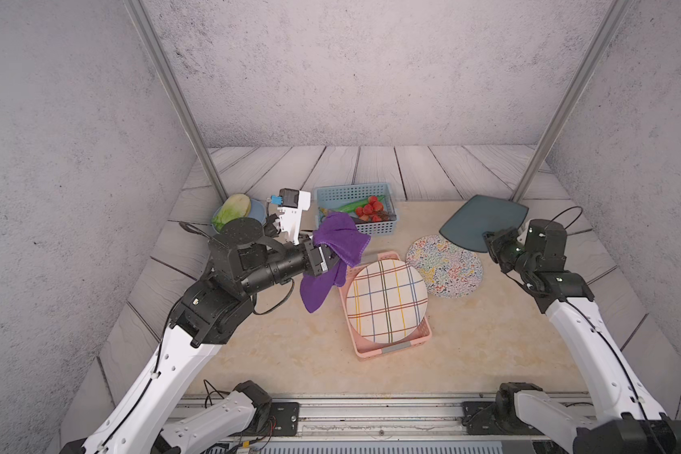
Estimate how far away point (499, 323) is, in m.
0.91
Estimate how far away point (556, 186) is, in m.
1.02
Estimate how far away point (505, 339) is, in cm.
87.9
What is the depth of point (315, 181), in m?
1.20
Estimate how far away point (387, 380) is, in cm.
80.8
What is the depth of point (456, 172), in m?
1.17
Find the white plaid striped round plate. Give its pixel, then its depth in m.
(387, 301), 0.905 m
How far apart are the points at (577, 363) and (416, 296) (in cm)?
44.0
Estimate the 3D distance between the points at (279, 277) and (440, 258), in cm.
71.3
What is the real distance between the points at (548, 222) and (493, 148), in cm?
57.9
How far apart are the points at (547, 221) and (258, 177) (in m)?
0.97
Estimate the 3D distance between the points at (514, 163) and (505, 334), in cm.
62.8
